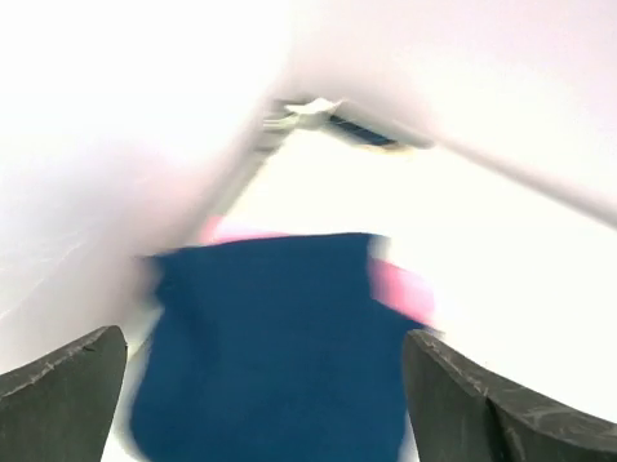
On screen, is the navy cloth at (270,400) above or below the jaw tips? Below.
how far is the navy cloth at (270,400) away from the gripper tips 25.0 centimetres.
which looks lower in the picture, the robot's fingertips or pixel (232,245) The robot's fingertips.
